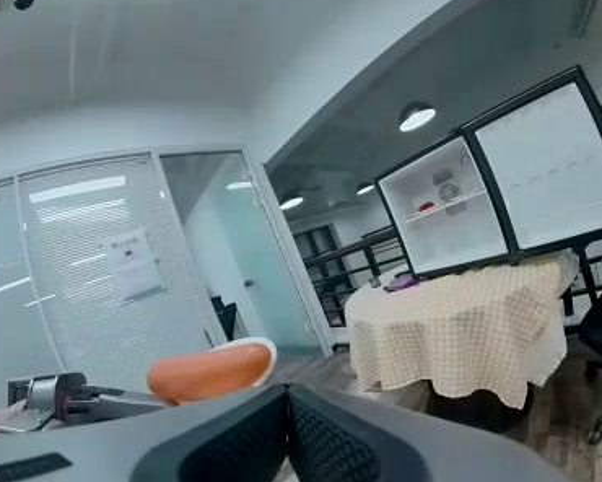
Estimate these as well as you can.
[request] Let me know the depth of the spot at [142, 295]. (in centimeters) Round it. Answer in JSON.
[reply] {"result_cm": 147}
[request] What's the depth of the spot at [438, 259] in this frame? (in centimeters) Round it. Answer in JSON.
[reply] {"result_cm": 96}
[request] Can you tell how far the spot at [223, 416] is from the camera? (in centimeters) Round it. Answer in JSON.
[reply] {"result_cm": 7}
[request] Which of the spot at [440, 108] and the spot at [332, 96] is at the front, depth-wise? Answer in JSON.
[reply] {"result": "spot at [332, 96]"}
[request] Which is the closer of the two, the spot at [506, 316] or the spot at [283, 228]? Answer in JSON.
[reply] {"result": "spot at [506, 316]"}
